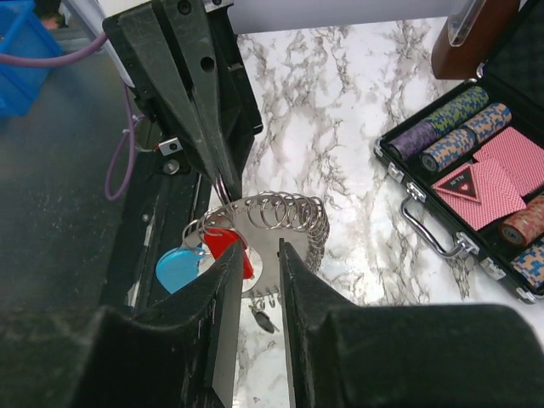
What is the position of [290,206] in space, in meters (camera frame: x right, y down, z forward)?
(0.009, 0.001, 0.195)

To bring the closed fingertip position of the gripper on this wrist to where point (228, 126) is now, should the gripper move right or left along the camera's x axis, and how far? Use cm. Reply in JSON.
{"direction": "left", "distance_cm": 2.2}

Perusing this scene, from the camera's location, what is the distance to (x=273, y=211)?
188 mm

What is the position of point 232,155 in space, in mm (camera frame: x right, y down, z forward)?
(-26, -32, 209)

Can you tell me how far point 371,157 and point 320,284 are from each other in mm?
487

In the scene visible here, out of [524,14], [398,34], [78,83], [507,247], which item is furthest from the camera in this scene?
[78,83]

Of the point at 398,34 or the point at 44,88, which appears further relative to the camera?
the point at 44,88

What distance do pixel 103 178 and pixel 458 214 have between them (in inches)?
23.63

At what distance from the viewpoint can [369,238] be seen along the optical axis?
495 mm

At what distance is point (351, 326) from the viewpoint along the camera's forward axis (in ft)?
0.116

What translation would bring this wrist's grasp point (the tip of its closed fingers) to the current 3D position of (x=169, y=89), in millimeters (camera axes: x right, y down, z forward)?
(-54, -86, 42)

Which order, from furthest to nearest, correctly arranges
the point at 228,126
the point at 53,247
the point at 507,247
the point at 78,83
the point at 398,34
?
the point at 78,83 > the point at 398,34 > the point at 53,247 > the point at 507,247 > the point at 228,126

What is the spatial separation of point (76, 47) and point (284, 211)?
2.865 ft

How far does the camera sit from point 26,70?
71.0 cm

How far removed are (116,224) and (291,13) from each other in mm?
553

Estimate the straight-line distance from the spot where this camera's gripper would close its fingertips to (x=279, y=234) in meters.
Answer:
0.044

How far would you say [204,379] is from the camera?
7.6 cm

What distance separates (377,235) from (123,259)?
404 millimetres

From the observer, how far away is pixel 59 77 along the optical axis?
0.756 metres

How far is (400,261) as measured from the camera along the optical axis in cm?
47.3

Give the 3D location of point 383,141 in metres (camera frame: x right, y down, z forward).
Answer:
(0.169, -0.100, 0.515)

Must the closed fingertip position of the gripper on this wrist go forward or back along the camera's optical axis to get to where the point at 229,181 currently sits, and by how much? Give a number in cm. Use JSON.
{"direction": "forward", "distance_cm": 3.6}

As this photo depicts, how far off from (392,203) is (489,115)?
195 mm

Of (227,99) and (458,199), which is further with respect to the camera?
(458,199)

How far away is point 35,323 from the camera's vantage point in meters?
0.034

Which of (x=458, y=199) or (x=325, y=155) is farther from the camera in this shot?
(x=325, y=155)

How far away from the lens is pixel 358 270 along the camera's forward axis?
1.566 feet
